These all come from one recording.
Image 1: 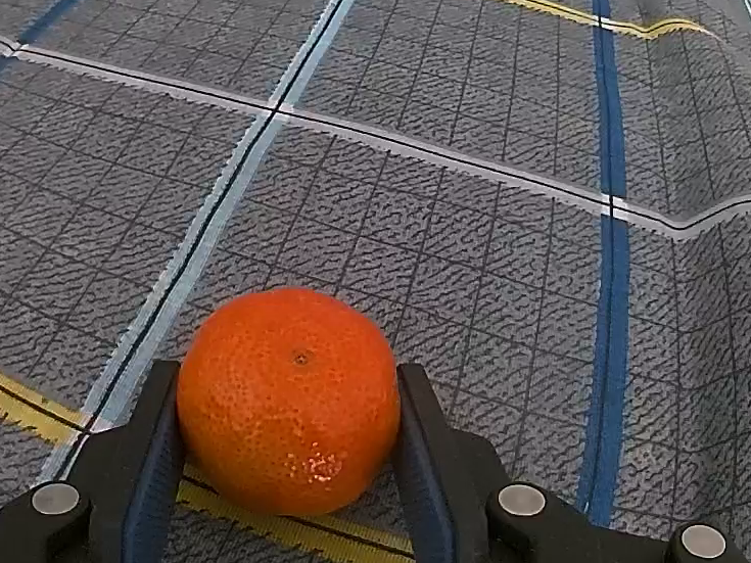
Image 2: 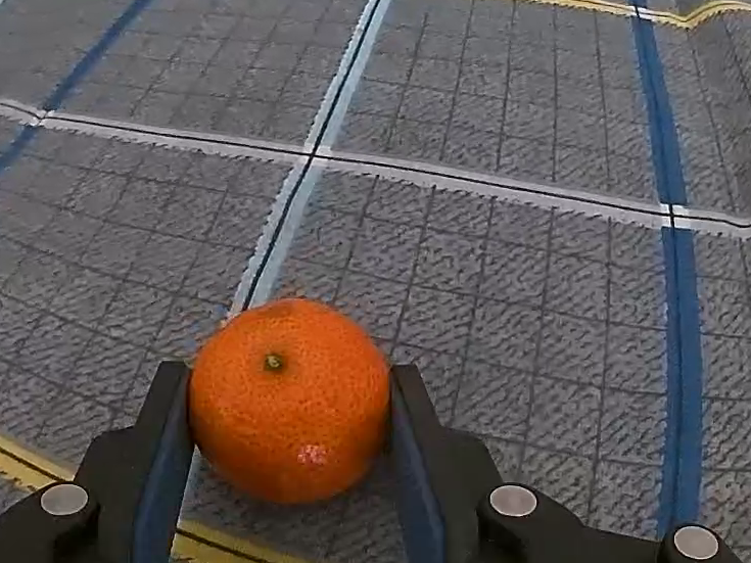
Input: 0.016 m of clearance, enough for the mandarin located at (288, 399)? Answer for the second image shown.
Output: nope
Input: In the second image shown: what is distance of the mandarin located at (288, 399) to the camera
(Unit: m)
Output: About 0.103 m from the camera.
